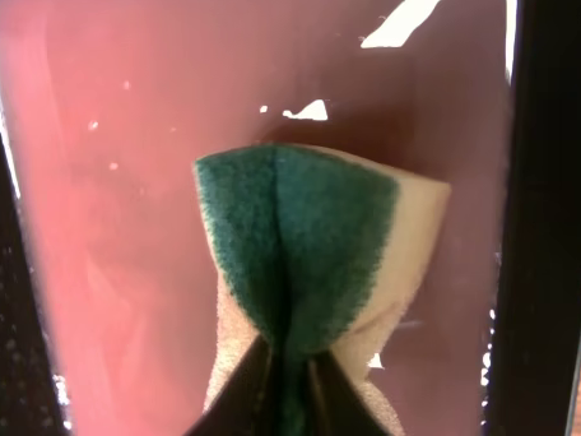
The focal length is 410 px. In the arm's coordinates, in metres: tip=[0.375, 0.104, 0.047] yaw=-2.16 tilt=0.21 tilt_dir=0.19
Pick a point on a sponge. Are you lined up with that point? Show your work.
Sponge: pixel (340, 263)
Spot straight below the gripper: (287, 356)
Gap right in the image ≈ 0.011 m
Gap up in the image ≈ 0.024 m
Image right, in the arm's axes = (cos(yaw), sin(yaw)) = (cos(-2.16), sin(-2.16)) = (-0.556, -0.831)
Image up, in the arm's axes = (-sin(yaw), cos(yaw)) = (0.831, -0.556)
Move = gap right · image right + gap up · image up = 0.011 · (-0.556, -0.831) + 0.024 · (0.831, -0.556) = (0.014, -0.022) m
Goal = tip + move = (0.375, 0.104) + (0.014, -0.022) = (0.389, 0.082) m
Length of the move = √(0.014² + (-0.022)²) = 0.026 m
Lined up (within 0.02 m)? 0.026 ≥ 0.02, so no
